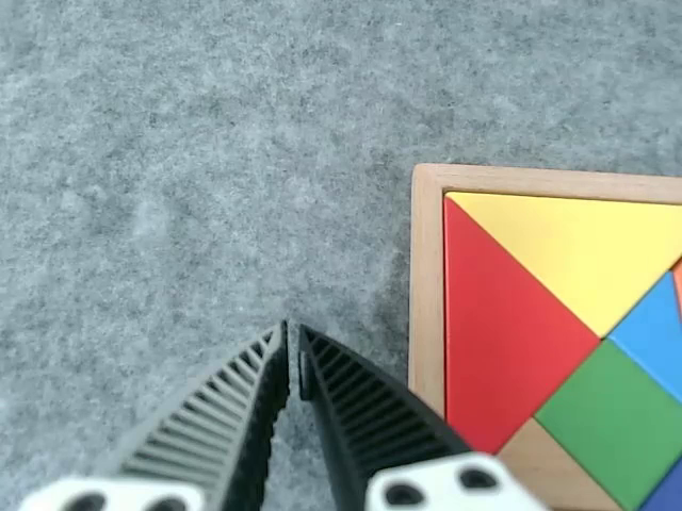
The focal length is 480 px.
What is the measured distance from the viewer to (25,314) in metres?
0.162

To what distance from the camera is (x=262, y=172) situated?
0.577 feet

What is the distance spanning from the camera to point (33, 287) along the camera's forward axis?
0.165 metres

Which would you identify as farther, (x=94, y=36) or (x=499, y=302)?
(x=94, y=36)

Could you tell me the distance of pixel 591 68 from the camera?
0.187 m

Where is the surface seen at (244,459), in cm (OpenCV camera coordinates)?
(-1.6, 3.5, 8.3)

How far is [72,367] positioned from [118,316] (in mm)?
21

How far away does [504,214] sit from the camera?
16.6 centimetres

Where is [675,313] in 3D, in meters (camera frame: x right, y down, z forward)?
(0.105, 0.017, 0.150)

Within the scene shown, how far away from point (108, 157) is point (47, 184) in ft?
0.077

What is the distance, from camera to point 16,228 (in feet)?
0.561

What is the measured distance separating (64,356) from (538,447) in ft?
0.493

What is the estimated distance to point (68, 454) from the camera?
0.149 m

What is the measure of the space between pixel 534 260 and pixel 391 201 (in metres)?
0.052

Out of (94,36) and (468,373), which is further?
(94,36)

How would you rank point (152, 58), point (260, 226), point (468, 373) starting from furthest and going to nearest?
point (152, 58) → point (260, 226) → point (468, 373)

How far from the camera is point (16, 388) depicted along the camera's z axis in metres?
0.155

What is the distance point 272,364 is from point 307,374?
0.012 m

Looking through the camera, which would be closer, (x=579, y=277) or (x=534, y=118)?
(x=579, y=277)

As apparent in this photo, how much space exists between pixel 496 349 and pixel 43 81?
0.643 feet

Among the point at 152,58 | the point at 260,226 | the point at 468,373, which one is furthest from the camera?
the point at 152,58

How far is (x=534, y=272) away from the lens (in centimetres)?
15.8

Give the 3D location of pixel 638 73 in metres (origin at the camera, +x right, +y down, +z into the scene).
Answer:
(0.116, -0.071, 0.186)
